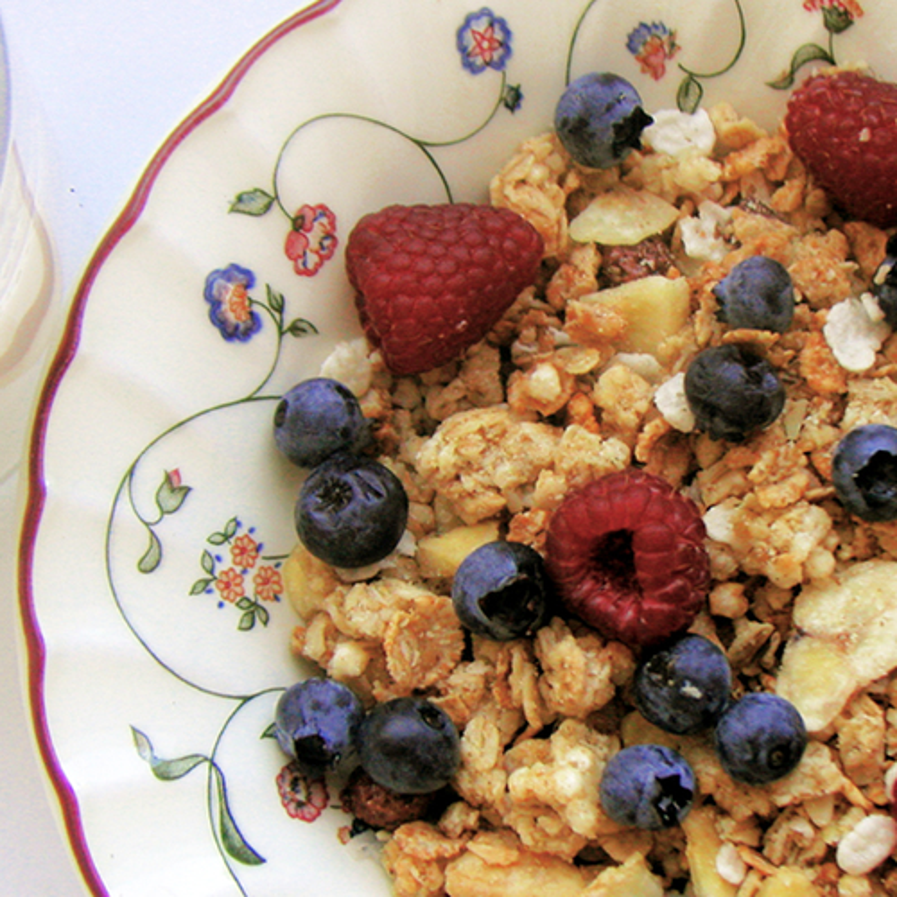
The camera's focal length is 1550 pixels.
**Is the red raspberry at (438, 277)'s width under 1.7 inches?**
yep

**Estimate the camera's range to the blueberry at (350, 512). Tell me briefly.**
In this image, the depth of the blueberry at (350, 512) is roughly 7 inches.

